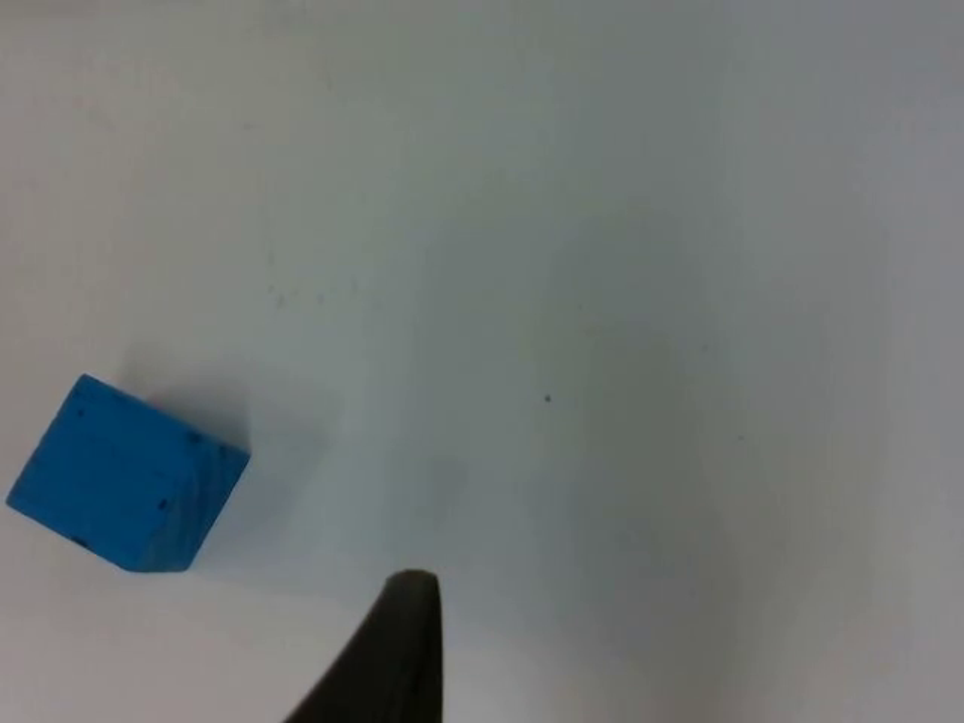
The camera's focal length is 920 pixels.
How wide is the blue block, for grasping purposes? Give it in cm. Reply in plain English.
6.5 centimetres or so.

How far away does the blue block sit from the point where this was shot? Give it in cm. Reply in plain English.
Around 30.0 centimetres.

